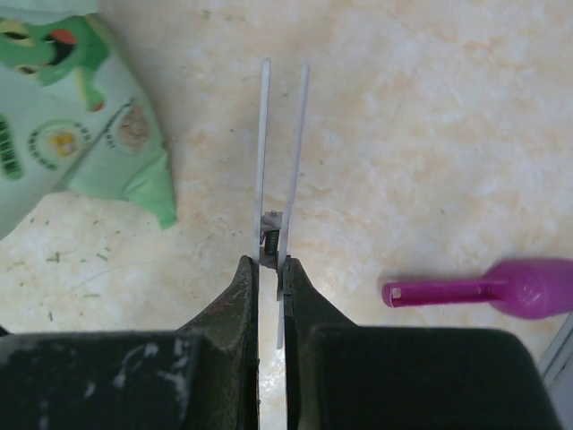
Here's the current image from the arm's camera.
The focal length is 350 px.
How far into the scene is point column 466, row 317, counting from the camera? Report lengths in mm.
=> 362mm
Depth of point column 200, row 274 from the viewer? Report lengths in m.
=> 0.364m
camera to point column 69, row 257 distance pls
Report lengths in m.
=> 0.364m
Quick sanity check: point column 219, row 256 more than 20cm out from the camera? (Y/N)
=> Y
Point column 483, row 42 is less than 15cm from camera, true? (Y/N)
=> N
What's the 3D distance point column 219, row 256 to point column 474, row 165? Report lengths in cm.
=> 28.4cm
